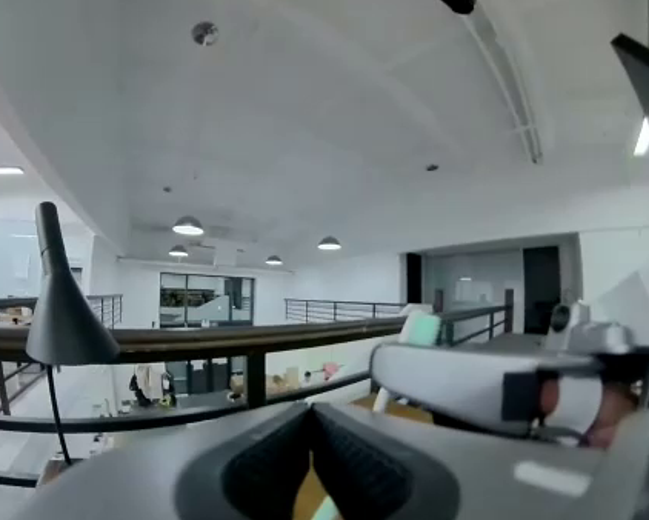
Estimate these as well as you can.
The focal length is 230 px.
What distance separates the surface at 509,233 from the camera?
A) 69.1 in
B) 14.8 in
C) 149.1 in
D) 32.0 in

C) 149.1 in

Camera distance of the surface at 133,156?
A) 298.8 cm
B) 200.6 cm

A) 298.8 cm

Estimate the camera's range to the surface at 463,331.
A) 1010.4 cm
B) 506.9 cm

B) 506.9 cm

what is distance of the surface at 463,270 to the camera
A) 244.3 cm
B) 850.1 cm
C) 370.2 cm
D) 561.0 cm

D) 561.0 cm

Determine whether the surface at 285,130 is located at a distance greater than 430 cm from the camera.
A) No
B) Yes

A) No

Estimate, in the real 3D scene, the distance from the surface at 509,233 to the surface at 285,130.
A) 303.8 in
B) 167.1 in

B) 167.1 in

